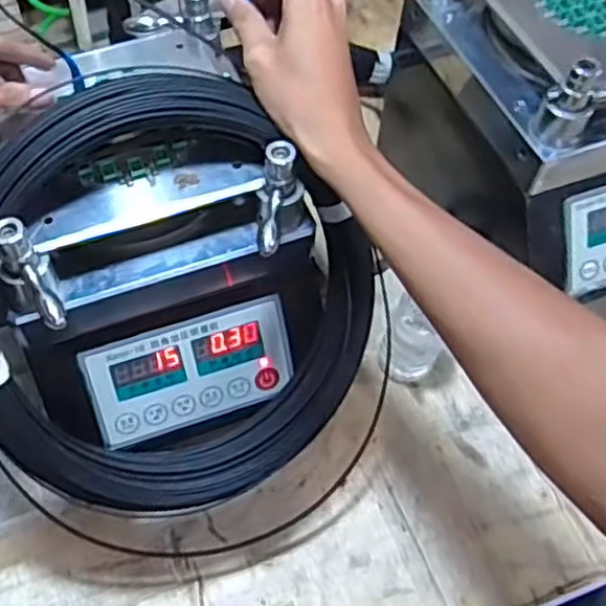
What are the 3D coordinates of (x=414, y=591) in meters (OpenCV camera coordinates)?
(0.086, 0.231, 0.617)

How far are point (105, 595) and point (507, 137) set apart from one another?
49.1 cm

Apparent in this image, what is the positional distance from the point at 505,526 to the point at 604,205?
27.7 centimetres

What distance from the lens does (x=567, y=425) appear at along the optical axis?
14.91 inches

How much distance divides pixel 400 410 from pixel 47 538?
0.335m

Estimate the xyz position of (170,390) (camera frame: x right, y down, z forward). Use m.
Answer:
(-0.102, 0.065, 0.539)

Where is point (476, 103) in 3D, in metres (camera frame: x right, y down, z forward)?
(0.138, -0.165, 0.602)

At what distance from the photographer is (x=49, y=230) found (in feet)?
1.468

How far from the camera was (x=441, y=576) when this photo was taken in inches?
24.63

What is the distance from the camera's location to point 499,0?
57.6 cm

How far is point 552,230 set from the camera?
0.601m

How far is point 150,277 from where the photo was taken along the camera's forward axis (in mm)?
475

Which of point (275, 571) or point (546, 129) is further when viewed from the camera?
point (275, 571)

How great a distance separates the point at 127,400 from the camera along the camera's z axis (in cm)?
52.8

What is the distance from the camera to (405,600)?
2.015ft

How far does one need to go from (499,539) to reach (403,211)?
0.346 meters

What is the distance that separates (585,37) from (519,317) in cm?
27.5

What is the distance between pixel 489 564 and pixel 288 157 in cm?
38.9

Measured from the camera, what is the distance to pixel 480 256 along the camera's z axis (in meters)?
0.414

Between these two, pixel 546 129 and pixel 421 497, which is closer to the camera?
pixel 546 129
